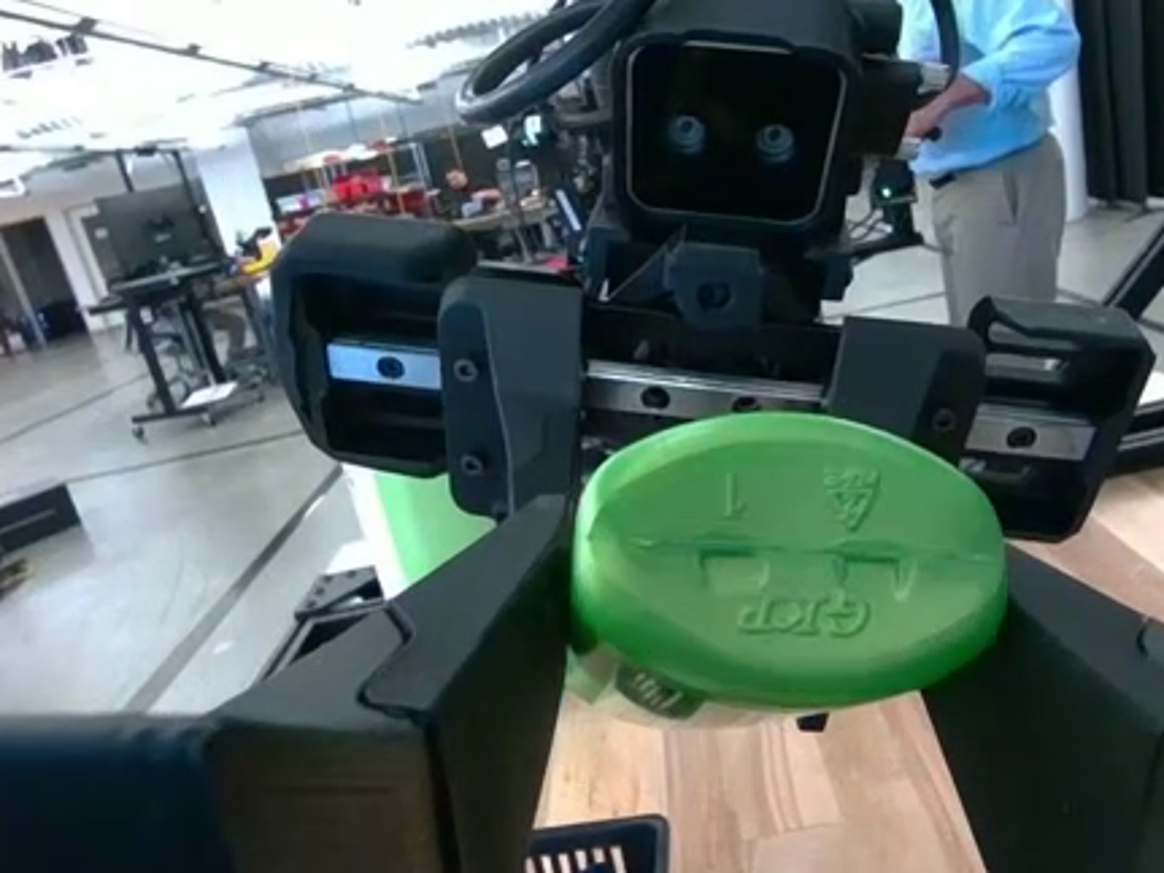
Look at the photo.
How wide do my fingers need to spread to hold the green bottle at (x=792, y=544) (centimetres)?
approximately 2.8 cm

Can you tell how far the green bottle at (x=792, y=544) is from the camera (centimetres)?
approximately 7.9 cm

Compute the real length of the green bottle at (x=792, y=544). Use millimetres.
approximately 40 mm

